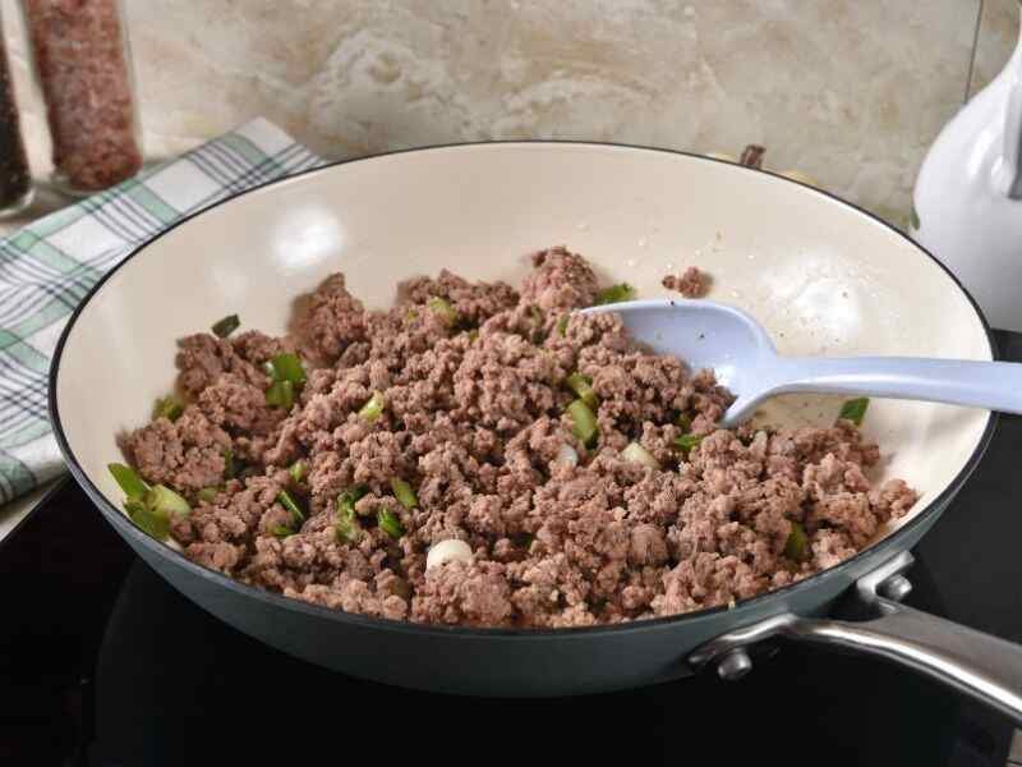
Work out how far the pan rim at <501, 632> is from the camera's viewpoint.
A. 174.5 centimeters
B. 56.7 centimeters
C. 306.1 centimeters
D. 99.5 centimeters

B

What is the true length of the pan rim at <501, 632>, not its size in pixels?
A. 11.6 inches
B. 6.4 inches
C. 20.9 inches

A

